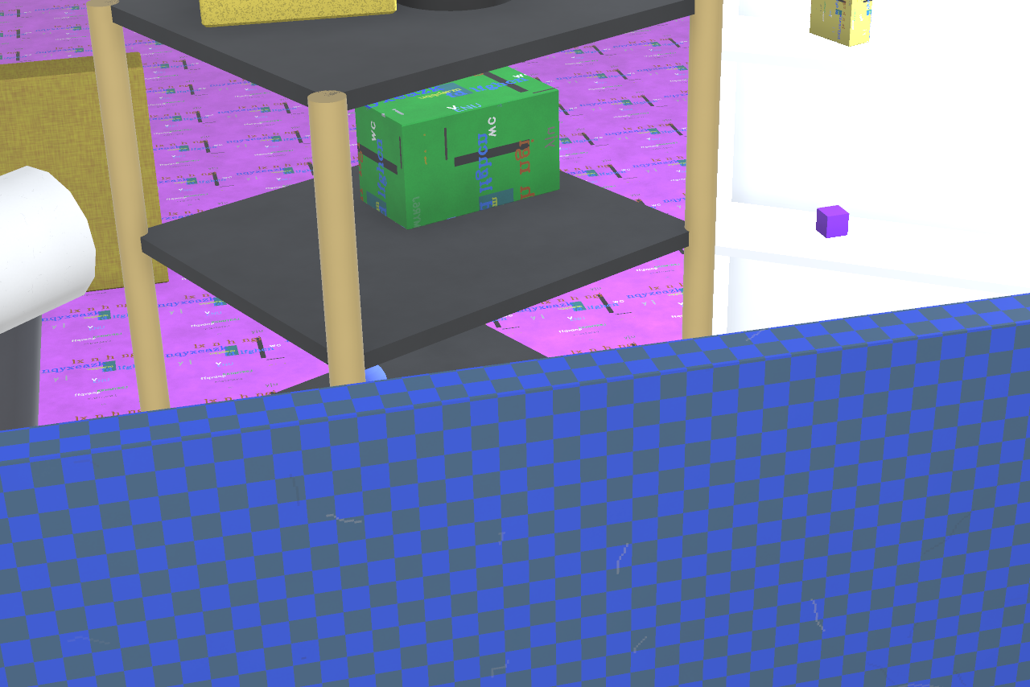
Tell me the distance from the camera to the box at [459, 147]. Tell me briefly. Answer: Looks like 1.138 metres.
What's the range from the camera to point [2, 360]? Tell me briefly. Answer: 0.763 metres, roughly.
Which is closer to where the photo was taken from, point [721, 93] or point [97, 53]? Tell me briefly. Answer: Point [97, 53], by the look of it.
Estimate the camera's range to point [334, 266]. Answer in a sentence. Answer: Point [334, 266] sits about 0.942 metres away.
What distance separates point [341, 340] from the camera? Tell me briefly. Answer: Maybe 0.962 metres.
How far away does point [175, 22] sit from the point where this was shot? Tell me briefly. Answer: 1.035 metres or so.
